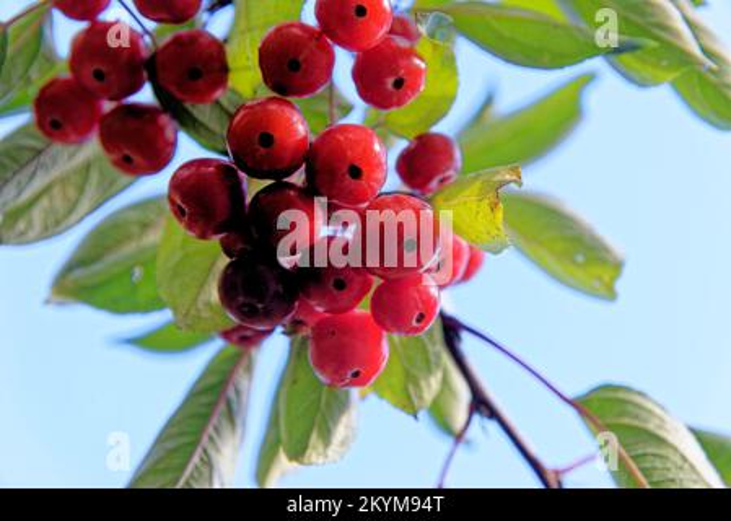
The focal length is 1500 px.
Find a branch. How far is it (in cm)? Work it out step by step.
Pixel: (492, 406)
Endpoints: (443, 315), (549, 487)
Size in the image = sqrt((549 - 443)**2 + (487 - 315)**2) = 202 px
Physical size ~ 3.5 cm
Distance = focal length * physical size / size in the image = 1500 * 3.5 / 202 = 26.0 cm
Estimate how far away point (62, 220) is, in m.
0.252
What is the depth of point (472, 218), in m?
0.214
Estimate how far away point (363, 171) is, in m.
0.211
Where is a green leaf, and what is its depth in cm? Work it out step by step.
Pixel: (650, 442)
Endpoints: (591, 391), (713, 487)
Size in the image = sqrt((713 - 591)**2 + (487 - 391)**2) = 155 px
Physical size ~ 2.6 cm
Distance = focal length * physical size / size in the image = 1500 * 2.6 / 155 = 25.2 cm
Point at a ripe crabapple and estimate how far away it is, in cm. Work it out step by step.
Pixel: (207, 197)
Endpoints: (186, 163), (230, 232)
Size in the image = sqrt((230 - 186)**2 + (232 - 163)**2) = 82 px
Physical size ~ 1.2 cm
Distance = focal length * physical size / size in the image = 1500 * 1.2 / 82 = 22.0 cm
